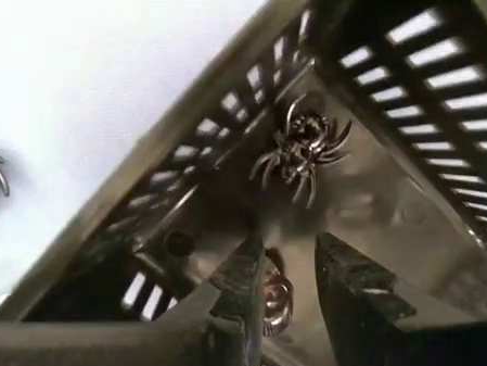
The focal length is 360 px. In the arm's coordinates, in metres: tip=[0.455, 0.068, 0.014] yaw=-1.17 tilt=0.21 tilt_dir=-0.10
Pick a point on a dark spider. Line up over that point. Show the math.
Dark spider: pixel (299, 147)
Where the gripper would land: (281, 247)
Gap right in the picture ≈ 0.005 m
Gap up in the picture ≈ 0.033 m
Picture right, in the arm's axes = (cos(yaw), sin(yaw)) = (cos(-1.17), sin(-1.17)) = (0.390, -0.921)
Picture up, in the arm's axes = (-sin(yaw), cos(yaw)) = (0.921, 0.390)
Move = gap right × picture right + gap up × picture up = 0.005 × (0.390, -0.921) + 0.033 × (0.921, 0.390) = (0.032, 0.008) m
Target = tip + move = (0.455, 0.068) + (0.032, 0.008) = (0.487, 0.076) m
Length of the move = √(0.032² + 0.008²) = 0.033 m
Already lined up (within 0.02 m)? 0.033 ≥ 0.02, so no
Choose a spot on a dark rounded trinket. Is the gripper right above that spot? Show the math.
Dark rounded trinket: pixel (278, 310)
Where the gripper would land: (281, 247)
Gap right in the picture ≈ -0.001 m
Gap up in the picture ≈ -0.022 m
Picture right, in the arm's axes = (cos(yaw), sin(yaw)) = (cos(-1.17), sin(-1.17)) = (0.390, -0.921)
Picture up, in the arm's axes = (-sin(yaw), cos(yaw)) = (0.921, 0.390)
Move = gap right × picture right + gap up × picture up = -0.001 × (0.390, -0.921) + (-0.022) × (0.921, 0.390) = (-0.021, -0.008) m
Target = tip + move = (0.455, 0.068) + (-0.021, -0.008) = (0.434, 0.060) m
Length of the move = √((-0.021)² + (-0.008)²) = 0.022 m
Lined up (within 0.02 m)? 0.022 ≥ 0.02, so no
